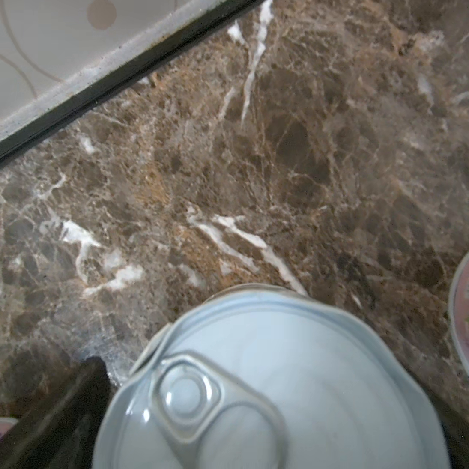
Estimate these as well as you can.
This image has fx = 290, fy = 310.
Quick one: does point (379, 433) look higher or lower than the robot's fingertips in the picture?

lower

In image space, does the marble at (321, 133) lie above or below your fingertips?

above

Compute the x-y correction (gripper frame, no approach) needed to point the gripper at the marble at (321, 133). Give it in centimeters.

right 4.2; up 5.7

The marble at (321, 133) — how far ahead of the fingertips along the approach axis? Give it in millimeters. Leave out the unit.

80

